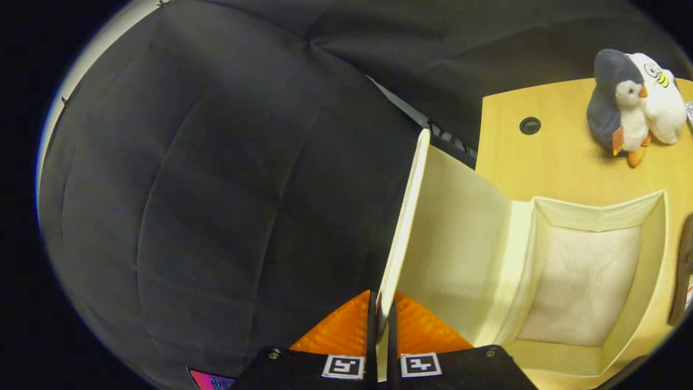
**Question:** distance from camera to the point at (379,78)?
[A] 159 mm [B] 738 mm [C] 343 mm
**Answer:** [B]

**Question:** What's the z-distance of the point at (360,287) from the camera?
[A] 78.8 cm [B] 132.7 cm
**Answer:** [A]

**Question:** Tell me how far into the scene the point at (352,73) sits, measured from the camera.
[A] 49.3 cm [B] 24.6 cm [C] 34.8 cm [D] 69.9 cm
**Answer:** [D]

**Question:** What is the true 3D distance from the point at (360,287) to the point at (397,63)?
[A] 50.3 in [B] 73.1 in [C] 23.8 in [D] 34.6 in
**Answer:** [D]

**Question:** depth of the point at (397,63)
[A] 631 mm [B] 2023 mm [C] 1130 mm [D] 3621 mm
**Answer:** [A]

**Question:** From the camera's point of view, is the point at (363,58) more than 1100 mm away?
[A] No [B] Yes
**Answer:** [A]

